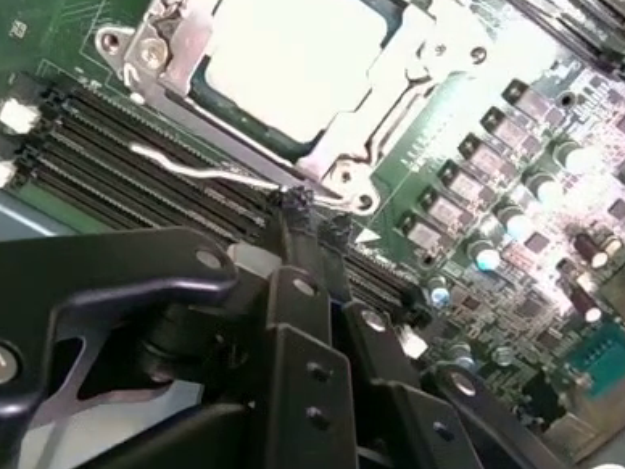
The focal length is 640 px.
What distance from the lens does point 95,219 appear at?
8.41 inches

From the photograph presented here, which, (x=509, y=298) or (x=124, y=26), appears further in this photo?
(x=509, y=298)

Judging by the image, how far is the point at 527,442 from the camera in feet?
0.360

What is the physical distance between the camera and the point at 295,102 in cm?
19.4

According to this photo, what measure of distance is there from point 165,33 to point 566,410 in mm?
184

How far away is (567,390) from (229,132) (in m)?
0.161

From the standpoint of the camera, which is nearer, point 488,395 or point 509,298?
point 488,395

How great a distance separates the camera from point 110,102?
0.198 metres

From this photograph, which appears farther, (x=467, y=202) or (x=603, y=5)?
(x=467, y=202)

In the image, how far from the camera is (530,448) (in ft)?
0.355

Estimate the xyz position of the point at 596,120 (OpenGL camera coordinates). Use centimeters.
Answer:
(8.8, 3.5, -21.0)

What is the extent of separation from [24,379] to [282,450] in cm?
3.0

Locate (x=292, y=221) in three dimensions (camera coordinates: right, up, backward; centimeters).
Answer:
(-0.5, 0.3, -15.7)

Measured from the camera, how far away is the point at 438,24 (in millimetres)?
191

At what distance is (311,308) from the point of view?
0.371 feet

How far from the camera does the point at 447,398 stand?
113 millimetres

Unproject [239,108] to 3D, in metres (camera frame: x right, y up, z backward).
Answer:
(-0.023, 0.038, -0.196)

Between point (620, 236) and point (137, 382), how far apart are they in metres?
0.183

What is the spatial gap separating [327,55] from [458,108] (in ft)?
0.148

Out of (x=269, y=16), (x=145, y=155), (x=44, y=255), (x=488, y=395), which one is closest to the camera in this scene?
(x=44, y=255)

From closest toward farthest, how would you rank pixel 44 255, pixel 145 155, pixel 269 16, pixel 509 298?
pixel 44 255 → pixel 269 16 → pixel 145 155 → pixel 509 298

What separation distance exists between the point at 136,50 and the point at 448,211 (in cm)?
10.9

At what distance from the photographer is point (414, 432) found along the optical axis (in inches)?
3.54
